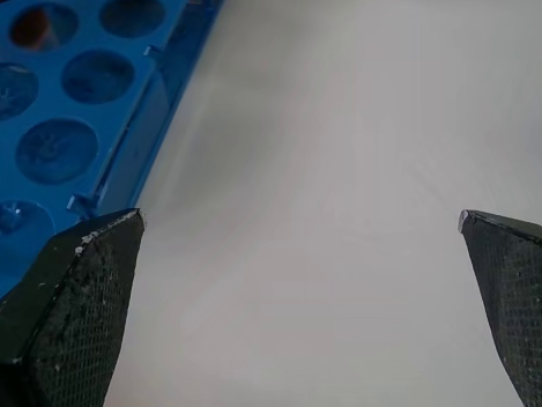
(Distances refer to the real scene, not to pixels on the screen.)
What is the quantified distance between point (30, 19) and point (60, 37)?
0.047 ft

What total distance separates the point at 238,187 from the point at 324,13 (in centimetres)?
12.2

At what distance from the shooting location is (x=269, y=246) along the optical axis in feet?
0.64

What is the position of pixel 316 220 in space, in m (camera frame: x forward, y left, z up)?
(0.202, -0.020, -0.007)

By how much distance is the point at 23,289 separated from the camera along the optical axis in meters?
0.06

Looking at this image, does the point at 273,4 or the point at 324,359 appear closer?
the point at 324,359

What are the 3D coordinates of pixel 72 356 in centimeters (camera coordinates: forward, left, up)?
(6.5, 2.9, -2.2)

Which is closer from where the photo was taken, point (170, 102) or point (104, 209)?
point (104, 209)

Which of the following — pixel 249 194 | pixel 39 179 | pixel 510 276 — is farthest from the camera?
pixel 249 194

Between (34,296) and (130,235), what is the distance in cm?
3.1

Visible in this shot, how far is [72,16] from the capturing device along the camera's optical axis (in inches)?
7.46

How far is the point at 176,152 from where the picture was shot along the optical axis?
214 millimetres

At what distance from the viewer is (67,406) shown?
6.4 centimetres

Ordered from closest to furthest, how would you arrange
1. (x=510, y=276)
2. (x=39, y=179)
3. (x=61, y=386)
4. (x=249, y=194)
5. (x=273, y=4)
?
(x=61, y=386)
(x=510, y=276)
(x=39, y=179)
(x=249, y=194)
(x=273, y=4)

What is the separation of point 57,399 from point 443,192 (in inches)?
7.38

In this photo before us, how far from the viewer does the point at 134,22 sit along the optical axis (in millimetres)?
194

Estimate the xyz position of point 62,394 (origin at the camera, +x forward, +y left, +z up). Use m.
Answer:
(0.063, 0.029, -0.027)

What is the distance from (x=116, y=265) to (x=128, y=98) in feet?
0.34

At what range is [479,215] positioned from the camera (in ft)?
0.31

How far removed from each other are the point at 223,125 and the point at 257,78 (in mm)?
34

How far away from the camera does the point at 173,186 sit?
0.21 metres

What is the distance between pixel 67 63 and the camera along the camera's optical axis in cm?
17.4

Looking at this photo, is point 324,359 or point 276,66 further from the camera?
point 276,66
